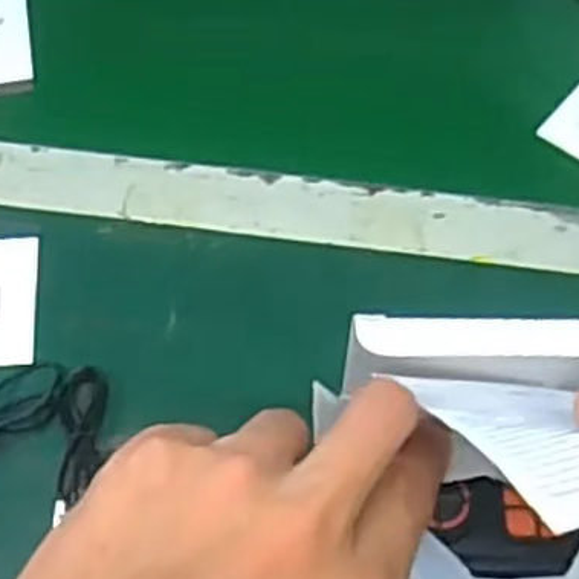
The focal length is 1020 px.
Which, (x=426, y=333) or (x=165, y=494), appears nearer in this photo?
(x=165, y=494)

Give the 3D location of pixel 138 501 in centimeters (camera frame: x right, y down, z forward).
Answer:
(-3.8, 5.3, 25.9)

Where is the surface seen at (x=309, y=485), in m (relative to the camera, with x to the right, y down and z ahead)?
(0.005, 0.049, 0.264)

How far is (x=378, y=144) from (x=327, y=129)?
0.03m

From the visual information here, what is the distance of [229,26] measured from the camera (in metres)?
0.64

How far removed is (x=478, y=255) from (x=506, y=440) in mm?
257

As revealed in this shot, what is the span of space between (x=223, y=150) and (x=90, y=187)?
4.64 inches

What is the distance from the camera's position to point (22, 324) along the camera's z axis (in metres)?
0.49

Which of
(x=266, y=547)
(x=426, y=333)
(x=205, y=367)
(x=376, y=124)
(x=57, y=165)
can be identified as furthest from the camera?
(x=376, y=124)

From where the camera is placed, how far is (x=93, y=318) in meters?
0.50

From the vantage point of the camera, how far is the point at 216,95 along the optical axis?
63.4 centimetres

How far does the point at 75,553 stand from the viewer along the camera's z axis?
261 millimetres

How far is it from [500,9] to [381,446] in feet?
1.32

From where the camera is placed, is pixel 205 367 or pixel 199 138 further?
pixel 199 138

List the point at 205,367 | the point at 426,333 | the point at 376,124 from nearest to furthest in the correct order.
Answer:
the point at 426,333
the point at 205,367
the point at 376,124

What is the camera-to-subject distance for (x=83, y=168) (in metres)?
0.54

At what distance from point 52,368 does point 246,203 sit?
0.427 feet

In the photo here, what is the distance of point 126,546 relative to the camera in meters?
0.26

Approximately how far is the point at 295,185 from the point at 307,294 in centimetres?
6.6

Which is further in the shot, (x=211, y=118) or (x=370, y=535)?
(x=211, y=118)

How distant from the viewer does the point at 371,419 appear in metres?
0.29

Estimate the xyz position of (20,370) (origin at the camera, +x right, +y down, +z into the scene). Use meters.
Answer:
(-0.128, 0.038, 0.483)

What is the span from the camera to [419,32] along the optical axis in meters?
0.61
